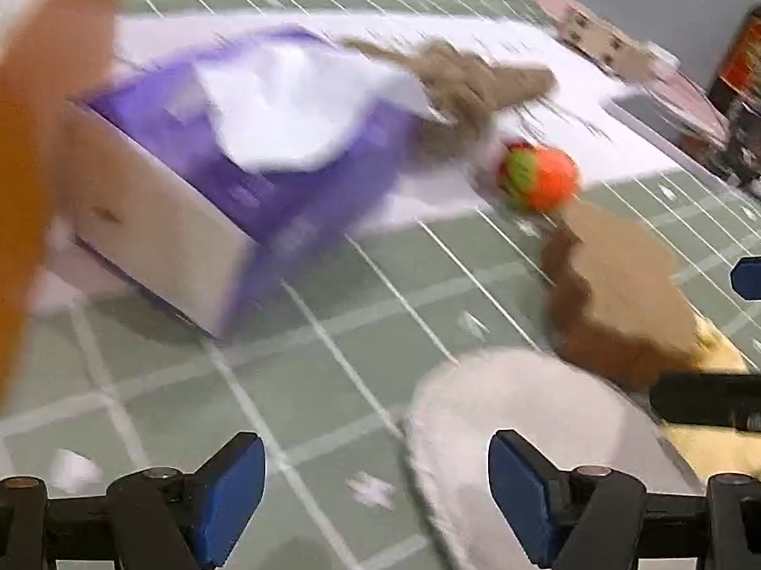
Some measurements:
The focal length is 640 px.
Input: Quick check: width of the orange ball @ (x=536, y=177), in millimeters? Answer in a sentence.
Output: The physical width of the orange ball @ (x=536, y=177) comes out to 51 millimeters.
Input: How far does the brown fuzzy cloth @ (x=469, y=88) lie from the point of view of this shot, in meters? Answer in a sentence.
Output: The brown fuzzy cloth @ (x=469, y=88) has a depth from the camera of 0.350 meters.
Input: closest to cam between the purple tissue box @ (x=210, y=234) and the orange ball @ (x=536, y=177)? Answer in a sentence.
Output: Of the purple tissue box @ (x=210, y=234) and the orange ball @ (x=536, y=177), the one in front from the camera's view is the purple tissue box.
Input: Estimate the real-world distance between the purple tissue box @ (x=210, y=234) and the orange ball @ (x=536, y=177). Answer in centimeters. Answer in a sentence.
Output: distance from the purple tissue box @ (x=210, y=234) to the orange ball @ (x=536, y=177) is roughly 22.6 centimeters
